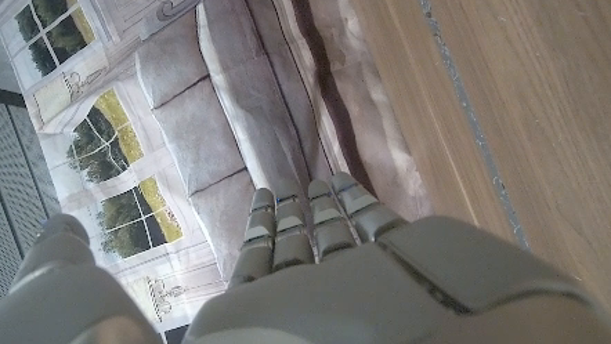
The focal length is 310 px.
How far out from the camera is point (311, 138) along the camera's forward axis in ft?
2.141

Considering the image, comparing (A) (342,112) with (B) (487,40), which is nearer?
(B) (487,40)

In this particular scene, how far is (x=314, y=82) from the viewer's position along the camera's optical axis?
2.122 feet

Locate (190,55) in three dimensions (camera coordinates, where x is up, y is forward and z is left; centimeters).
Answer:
(21.7, 61.4, 23.8)

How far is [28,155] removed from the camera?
138.9 cm

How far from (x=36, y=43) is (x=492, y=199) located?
1.017 metres

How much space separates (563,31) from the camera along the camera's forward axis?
0.795 feet

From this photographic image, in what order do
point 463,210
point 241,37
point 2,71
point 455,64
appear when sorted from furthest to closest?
point 2,71 → point 241,37 → point 463,210 → point 455,64

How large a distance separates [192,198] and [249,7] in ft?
1.227

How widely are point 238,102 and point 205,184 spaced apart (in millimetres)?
169

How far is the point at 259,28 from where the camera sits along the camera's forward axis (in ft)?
2.049

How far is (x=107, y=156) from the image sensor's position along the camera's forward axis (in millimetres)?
702

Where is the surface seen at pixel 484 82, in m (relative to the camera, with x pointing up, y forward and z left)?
(0.081, 0.346, -0.174)

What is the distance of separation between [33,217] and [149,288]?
1107 millimetres

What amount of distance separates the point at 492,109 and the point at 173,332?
74.3cm

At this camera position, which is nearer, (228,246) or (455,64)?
(455,64)

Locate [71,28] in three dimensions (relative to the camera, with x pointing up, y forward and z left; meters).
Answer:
(0.330, 0.708, 0.583)

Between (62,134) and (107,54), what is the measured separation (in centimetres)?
21.7

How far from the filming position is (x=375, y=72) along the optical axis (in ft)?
2.193

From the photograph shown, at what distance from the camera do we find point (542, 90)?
27.8 cm

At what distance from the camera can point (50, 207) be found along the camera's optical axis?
1.393 meters

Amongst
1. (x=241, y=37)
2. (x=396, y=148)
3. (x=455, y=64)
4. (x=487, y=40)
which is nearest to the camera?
(x=487, y=40)

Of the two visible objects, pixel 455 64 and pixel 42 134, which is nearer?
pixel 455 64
